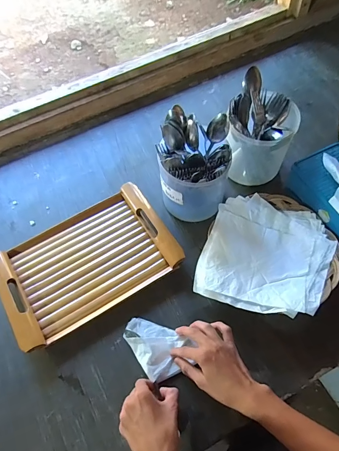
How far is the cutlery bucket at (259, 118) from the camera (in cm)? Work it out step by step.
Opposite edges: (275, 92), (233, 182)
True span: about 21.4 cm
Apparent span = sqrt((275 - 233)^2 + (182 - 92)^2) = 99 px
Focal length: about 310 px
Distance from the camera = focal length * true span / apparent span = 310 * 21.4 / 99 = 67.0 cm
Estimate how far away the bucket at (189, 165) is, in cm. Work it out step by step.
Opposite edges: (179, 105), (179, 220)
True span: about 23.2 cm
Apparent span = 220 - 105 = 115 px
Distance from the camera = focal length * true span / apparent span = 310 * 23.2 / 115 = 62.5 cm
